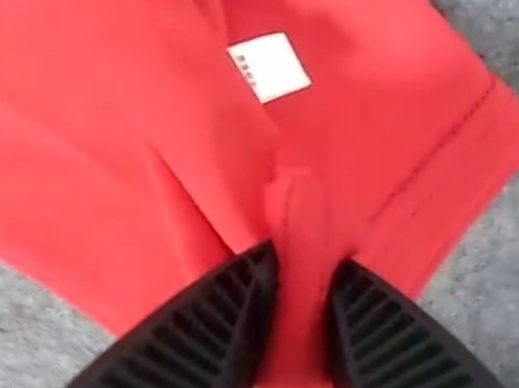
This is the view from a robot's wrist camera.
[INFO] the red shirt at (79, 91) distance to camera (cm): 18
[INFO] the white tag at (268, 66) depth (cm): 18
